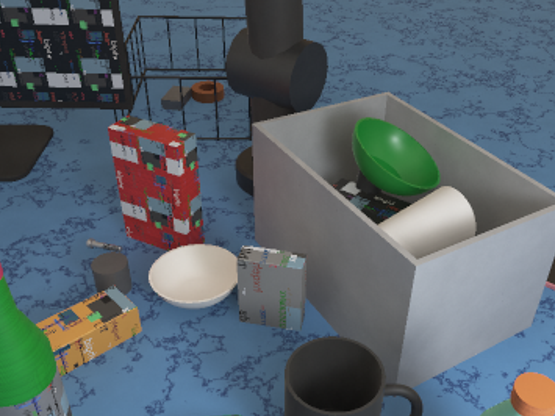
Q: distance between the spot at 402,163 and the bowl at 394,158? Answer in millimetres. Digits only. 11
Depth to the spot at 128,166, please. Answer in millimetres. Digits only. 758
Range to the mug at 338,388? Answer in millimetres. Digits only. 576
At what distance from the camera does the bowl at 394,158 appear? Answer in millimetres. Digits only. 752
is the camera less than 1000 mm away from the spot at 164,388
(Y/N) Y
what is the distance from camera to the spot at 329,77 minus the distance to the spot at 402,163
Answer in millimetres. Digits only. 536
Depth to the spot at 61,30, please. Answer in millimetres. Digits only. 894
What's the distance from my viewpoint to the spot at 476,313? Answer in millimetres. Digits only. 607
